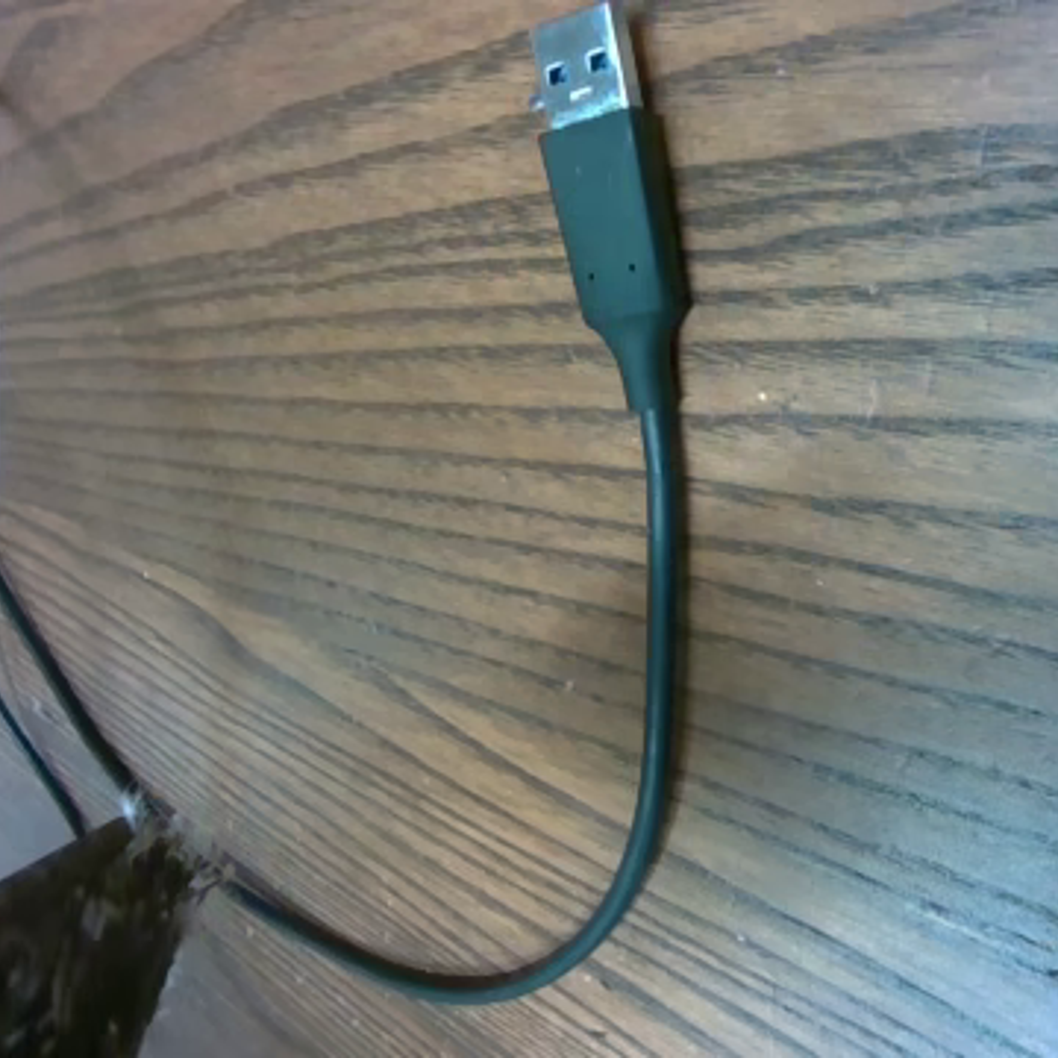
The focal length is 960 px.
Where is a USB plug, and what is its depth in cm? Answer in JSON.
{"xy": [601, 145], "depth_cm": 11.6}
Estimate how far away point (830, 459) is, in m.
0.118
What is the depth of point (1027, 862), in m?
0.114
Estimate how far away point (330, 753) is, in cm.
19.9
